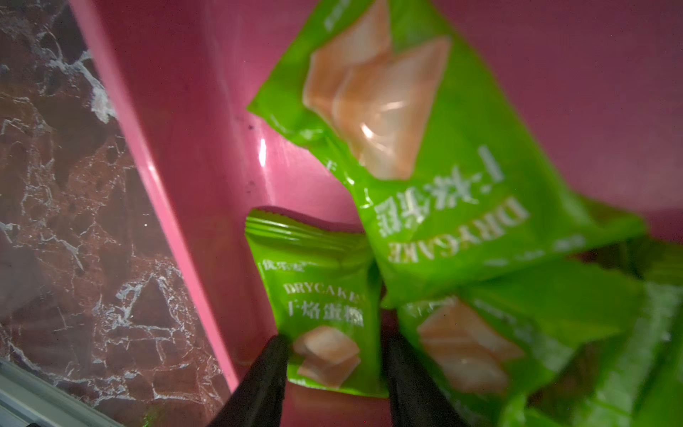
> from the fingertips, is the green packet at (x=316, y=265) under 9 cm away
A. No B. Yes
B. Yes
